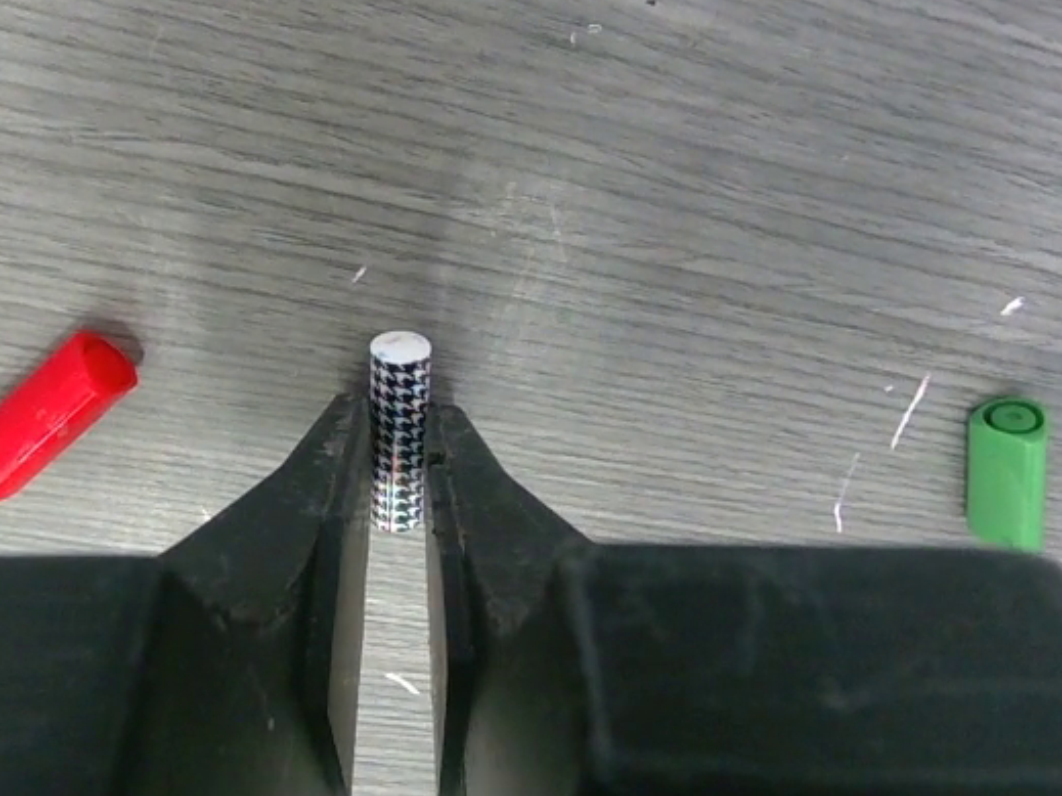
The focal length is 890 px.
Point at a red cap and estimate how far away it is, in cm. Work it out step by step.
Position in the image: (84, 375)
Opposite edges: (14, 389), (67, 446)
Apparent span = √((67 − 14)² + (446 − 389)²) = 78 px
Actual span ≈ 1.2 cm
Depth = focal length × actual span ÷ apparent span = 890 × 1.2 ÷ 78 = 13.7 cm
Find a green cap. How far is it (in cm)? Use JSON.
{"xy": [1005, 426], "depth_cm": 15.7}
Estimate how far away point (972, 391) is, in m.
0.160
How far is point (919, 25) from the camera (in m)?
0.124
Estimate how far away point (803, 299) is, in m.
0.146
